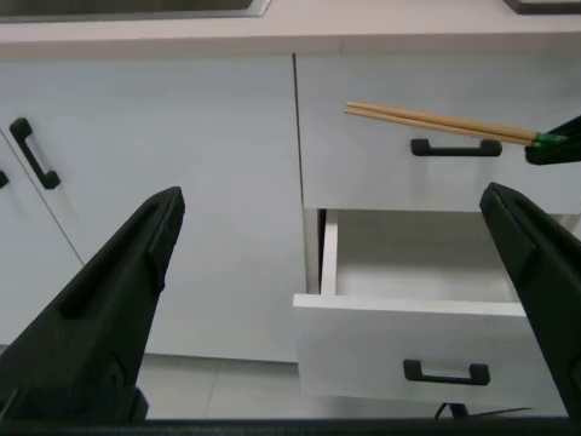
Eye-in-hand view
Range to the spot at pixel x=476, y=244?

72.5 cm

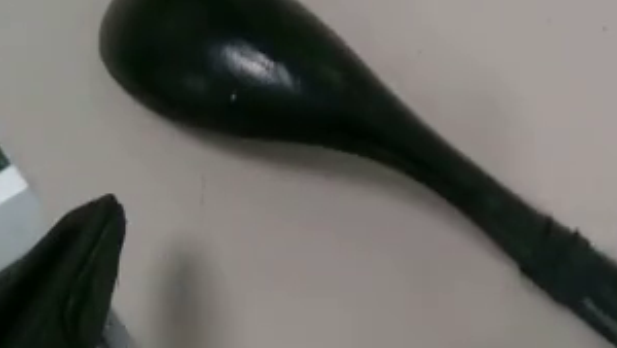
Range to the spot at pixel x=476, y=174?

15.0 cm

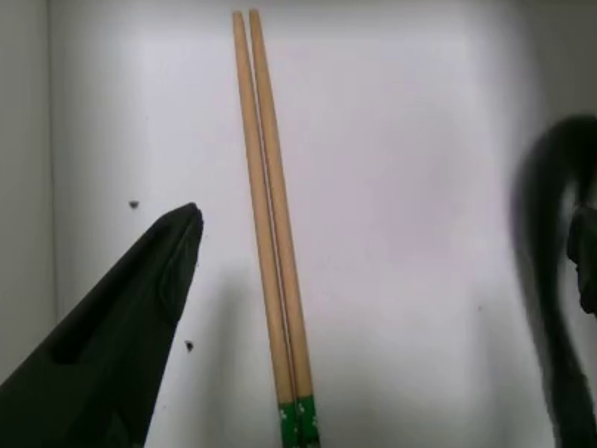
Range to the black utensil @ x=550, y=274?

19.2 cm

